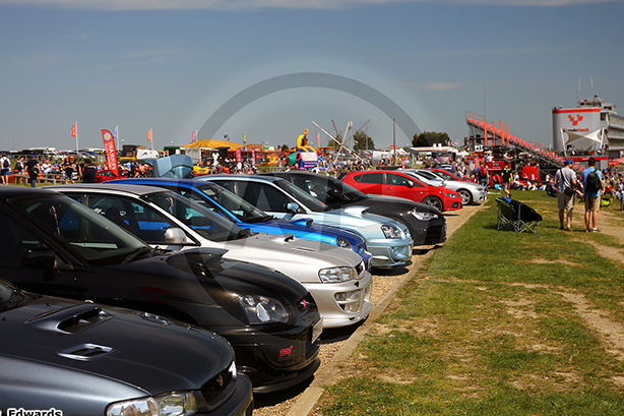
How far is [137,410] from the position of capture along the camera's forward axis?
2572mm

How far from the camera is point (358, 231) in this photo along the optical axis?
30.7 ft

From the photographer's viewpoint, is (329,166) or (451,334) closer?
(451,334)

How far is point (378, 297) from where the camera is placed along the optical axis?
327 inches

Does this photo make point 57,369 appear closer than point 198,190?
Yes

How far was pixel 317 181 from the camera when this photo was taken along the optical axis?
39.4 ft

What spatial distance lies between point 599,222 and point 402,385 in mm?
16475

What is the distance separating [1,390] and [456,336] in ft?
16.4

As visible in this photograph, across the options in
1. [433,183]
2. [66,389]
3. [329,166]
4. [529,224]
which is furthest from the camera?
[329,166]

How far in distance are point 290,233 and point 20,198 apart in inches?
145

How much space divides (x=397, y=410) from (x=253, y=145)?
169 ft

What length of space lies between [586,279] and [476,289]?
2300mm

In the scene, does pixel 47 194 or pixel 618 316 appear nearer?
pixel 47 194

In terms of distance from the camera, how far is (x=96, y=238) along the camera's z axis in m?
4.99

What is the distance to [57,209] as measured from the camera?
4894 mm

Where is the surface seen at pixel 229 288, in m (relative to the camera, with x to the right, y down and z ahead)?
(-0.66, 0.64, 4.34)

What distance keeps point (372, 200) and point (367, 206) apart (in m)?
0.69

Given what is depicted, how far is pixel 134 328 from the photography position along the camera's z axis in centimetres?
320

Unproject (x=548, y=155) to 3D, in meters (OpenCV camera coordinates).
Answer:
(25.74, -5.76, 59.80)

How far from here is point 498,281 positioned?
9.30 metres

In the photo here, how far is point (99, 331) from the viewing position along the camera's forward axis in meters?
3.04

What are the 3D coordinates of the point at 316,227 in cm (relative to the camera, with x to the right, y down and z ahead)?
(7, 28, 806)

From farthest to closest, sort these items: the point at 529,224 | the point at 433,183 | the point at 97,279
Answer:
the point at 433,183, the point at 529,224, the point at 97,279
